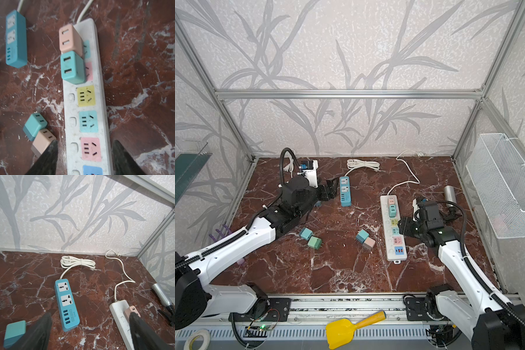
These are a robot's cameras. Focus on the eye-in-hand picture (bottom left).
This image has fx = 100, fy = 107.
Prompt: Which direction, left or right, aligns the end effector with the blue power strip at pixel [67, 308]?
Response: That's left.

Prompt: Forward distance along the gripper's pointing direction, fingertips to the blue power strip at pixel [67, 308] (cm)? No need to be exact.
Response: Around 16 cm forward.

